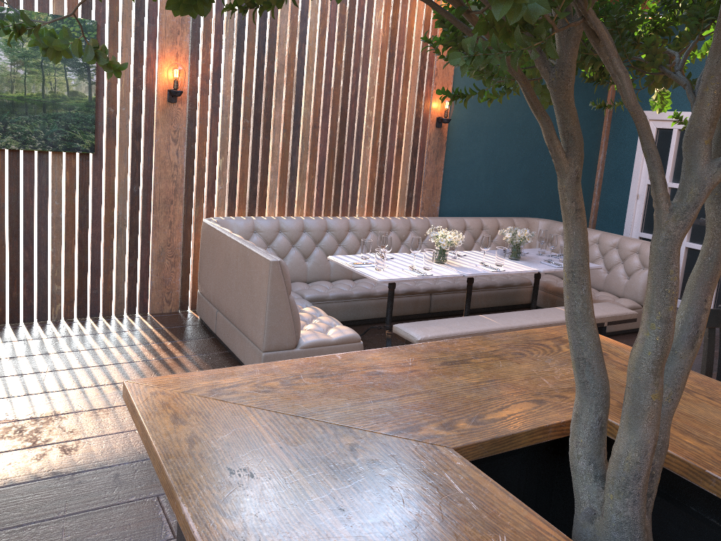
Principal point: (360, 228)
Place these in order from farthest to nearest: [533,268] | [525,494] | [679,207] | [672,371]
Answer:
[533,268] > [525,494] > [672,371] > [679,207]

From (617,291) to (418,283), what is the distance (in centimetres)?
202

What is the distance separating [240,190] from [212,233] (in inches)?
30.3

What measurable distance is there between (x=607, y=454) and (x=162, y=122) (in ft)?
13.7

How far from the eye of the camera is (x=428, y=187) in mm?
6591

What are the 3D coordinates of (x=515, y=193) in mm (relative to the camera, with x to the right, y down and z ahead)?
(1813, -412, 7310)

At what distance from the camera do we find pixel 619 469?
4.24 feet

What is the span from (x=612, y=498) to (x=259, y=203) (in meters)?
4.66

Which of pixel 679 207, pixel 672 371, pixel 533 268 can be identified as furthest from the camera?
pixel 533 268

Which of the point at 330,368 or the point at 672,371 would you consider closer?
the point at 672,371

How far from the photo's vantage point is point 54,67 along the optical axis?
4584 mm

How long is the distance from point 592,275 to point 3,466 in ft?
17.8

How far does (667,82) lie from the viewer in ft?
6.82

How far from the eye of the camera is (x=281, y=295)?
3.98 m

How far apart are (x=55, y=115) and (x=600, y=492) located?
14.9 feet

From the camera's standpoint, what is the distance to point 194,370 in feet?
13.9

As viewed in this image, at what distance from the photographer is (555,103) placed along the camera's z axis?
1.35 m

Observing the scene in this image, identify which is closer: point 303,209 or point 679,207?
point 679,207

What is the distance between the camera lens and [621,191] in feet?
25.4

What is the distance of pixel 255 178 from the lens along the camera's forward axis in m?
5.60

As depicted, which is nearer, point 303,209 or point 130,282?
point 130,282

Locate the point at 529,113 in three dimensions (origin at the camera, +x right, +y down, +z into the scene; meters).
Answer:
(1.96, -1.33, 7.20)

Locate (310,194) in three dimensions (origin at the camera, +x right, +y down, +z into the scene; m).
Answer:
(-0.48, -0.33, 5.91)
